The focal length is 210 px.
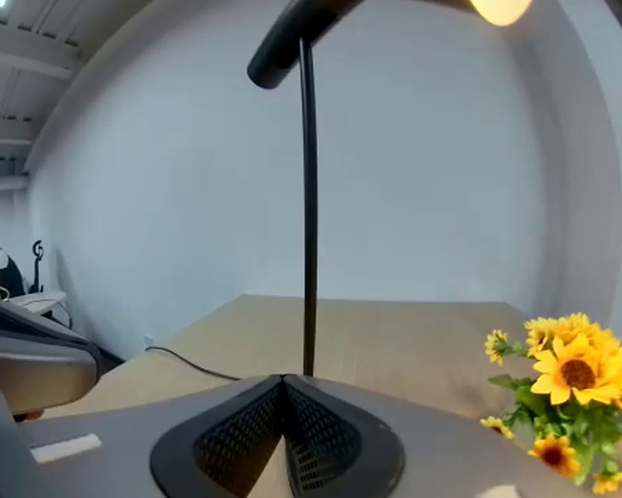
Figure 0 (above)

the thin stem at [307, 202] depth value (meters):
0.17
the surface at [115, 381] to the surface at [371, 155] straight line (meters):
0.88
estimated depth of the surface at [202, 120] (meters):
0.76
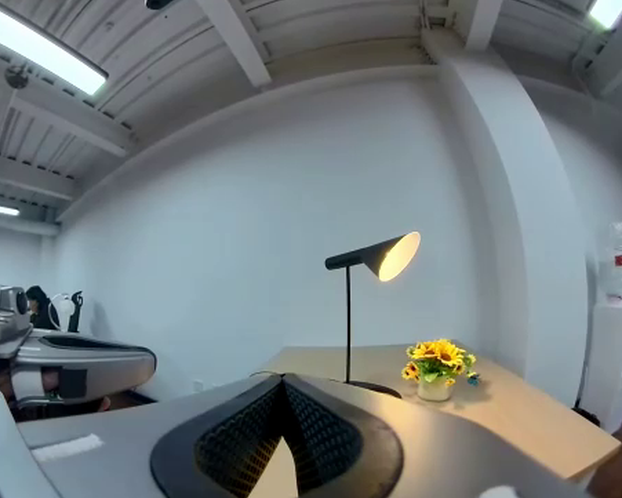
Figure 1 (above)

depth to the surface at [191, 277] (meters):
1.40
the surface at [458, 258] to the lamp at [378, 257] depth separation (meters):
0.56
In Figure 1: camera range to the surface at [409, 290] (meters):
1.09
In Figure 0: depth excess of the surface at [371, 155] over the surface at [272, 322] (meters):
0.11
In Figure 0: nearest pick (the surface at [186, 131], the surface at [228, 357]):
surface at [228, 357]
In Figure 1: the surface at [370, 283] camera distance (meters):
1.14
